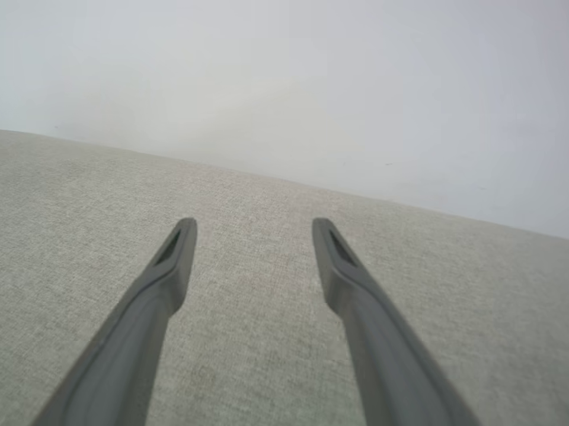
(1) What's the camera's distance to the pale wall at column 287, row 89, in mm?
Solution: 473 mm from the camera.
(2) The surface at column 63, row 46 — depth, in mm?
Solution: Close to 518 mm.
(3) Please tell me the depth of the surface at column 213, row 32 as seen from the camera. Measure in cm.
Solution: The surface at column 213, row 32 sits about 45.3 cm away.
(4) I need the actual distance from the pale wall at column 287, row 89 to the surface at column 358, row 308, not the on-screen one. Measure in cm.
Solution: I get 46.0 cm.
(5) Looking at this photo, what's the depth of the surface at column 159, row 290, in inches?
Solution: 3.0 in.
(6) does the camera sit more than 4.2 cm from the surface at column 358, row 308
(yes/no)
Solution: yes
